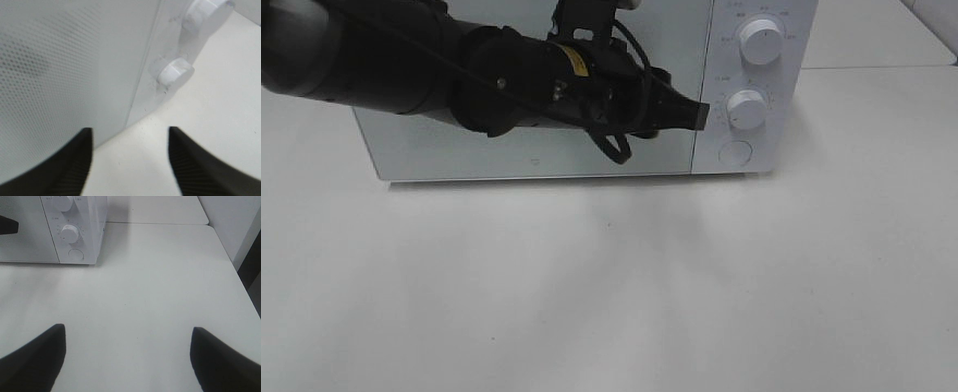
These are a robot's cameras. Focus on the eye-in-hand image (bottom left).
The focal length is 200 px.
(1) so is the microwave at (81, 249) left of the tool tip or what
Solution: Yes
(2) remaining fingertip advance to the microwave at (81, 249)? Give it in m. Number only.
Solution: 0.389
